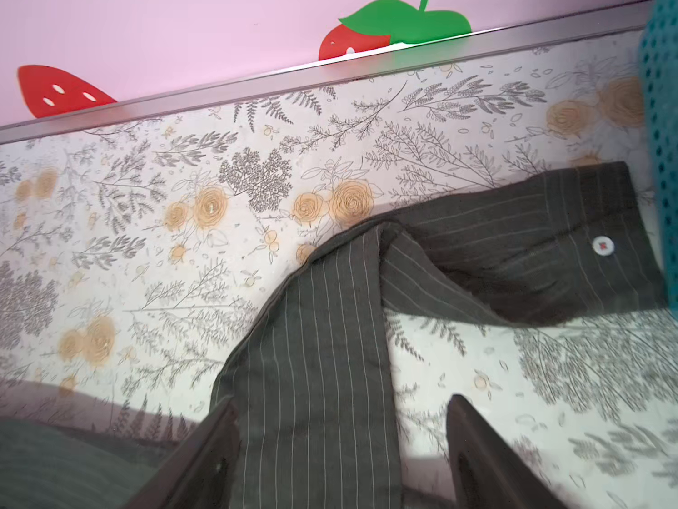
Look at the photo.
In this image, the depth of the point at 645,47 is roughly 8 inches.
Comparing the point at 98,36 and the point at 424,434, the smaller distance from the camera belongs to the point at 424,434.
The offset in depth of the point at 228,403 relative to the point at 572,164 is -5 inches.
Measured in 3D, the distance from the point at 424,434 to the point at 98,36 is 18 inches.
